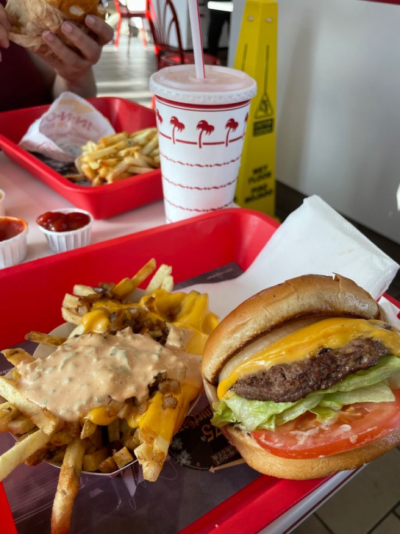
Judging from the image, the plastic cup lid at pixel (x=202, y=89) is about 8.7 centimetres long.
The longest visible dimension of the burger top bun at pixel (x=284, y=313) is 10.5 centimetres.
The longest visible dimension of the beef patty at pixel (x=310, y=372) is 9.5 centimetres.
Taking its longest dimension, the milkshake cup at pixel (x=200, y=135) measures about 12.7 centimetres.
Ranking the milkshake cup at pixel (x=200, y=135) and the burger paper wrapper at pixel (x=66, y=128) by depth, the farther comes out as the burger paper wrapper.
